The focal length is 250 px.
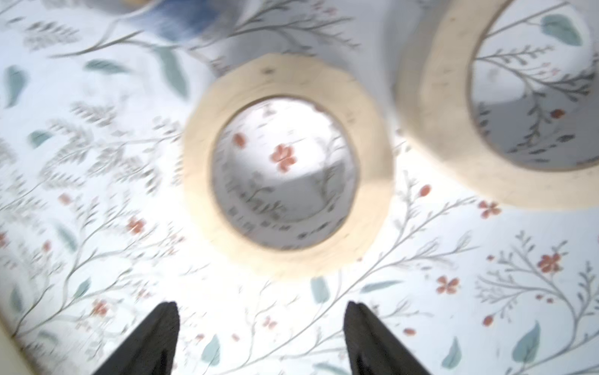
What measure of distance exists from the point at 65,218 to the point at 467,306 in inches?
12.36

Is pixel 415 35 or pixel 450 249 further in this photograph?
pixel 450 249

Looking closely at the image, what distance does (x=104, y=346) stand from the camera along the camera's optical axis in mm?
222

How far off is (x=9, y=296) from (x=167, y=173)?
0.696 feet

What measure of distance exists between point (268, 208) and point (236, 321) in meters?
0.097

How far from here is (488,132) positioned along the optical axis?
0.165 meters

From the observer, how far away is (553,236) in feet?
0.595

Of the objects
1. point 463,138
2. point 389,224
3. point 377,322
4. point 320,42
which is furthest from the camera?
point 389,224

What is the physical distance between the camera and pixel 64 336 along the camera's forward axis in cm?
22.1

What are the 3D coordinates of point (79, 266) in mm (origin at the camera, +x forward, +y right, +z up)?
(201, -192, -65)

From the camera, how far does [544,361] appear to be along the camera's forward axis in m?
0.205

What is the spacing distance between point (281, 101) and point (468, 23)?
0.319 feet

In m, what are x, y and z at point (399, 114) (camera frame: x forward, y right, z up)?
(0.163, 0.060, 0.042)

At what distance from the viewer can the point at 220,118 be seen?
0.431ft

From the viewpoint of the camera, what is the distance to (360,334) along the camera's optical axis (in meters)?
0.089

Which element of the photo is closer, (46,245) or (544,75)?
(544,75)

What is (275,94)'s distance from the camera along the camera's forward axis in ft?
0.419

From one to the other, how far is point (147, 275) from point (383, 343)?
7.71 inches

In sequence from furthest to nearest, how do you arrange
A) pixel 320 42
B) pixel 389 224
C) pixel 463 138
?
pixel 389 224
pixel 320 42
pixel 463 138

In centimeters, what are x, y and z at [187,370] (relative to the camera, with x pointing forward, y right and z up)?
(22.4, -10.1, -15.2)

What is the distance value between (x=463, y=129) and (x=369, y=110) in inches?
1.75

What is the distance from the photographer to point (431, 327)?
201 millimetres

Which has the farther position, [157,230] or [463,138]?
[157,230]
